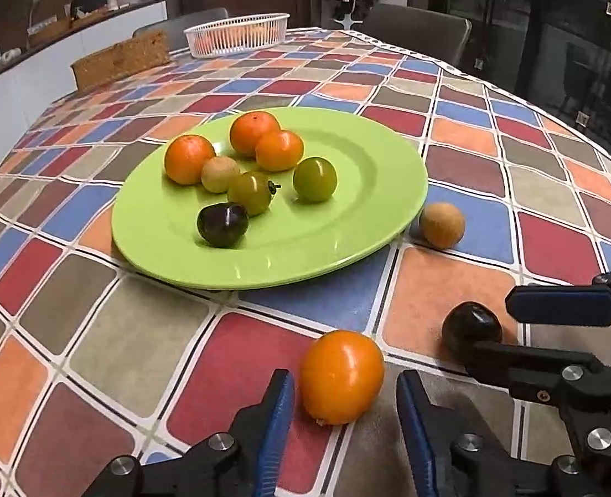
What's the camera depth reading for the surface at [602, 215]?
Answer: 21.1 cm
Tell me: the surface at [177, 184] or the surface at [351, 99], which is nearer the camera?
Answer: the surface at [177, 184]
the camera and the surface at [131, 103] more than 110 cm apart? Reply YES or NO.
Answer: NO
